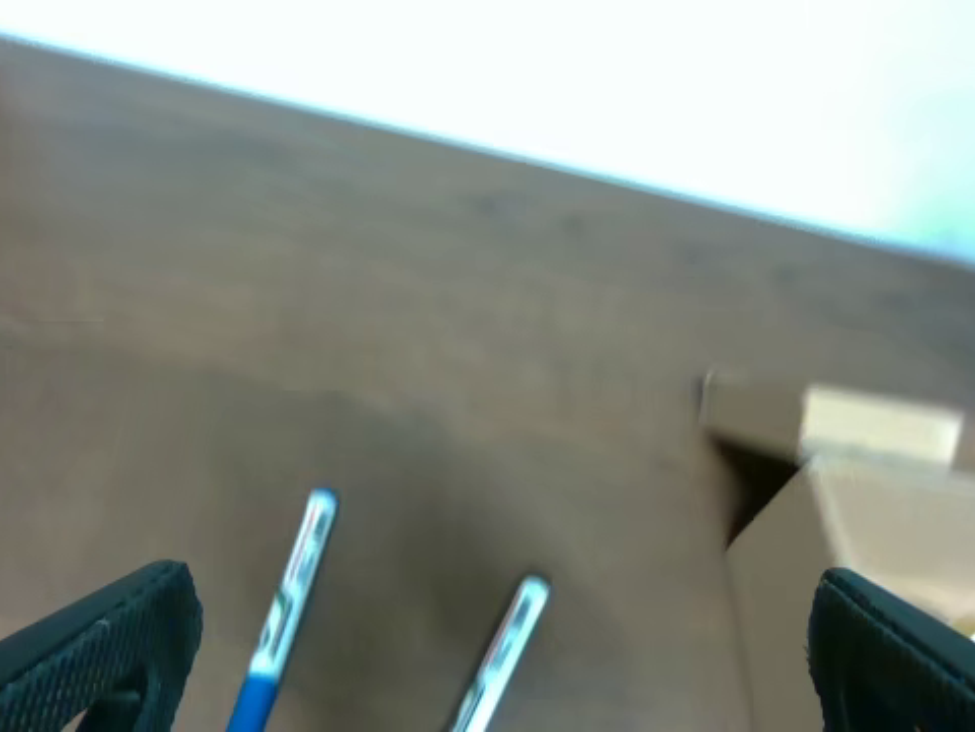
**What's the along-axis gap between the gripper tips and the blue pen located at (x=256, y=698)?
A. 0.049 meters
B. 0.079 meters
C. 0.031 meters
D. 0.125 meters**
D

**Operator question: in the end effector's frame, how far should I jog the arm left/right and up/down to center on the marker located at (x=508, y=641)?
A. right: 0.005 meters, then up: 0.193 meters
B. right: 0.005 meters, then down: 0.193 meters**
B

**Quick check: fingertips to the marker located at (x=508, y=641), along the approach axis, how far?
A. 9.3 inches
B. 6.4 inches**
B

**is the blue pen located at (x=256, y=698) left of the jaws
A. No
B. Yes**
B

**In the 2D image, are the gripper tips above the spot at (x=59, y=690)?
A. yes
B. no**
A

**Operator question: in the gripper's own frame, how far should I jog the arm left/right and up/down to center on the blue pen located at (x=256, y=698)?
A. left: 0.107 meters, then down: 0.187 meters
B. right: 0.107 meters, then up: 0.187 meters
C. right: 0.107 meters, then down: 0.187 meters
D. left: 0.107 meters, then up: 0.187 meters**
A

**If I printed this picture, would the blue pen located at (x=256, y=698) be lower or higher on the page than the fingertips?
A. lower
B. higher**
A

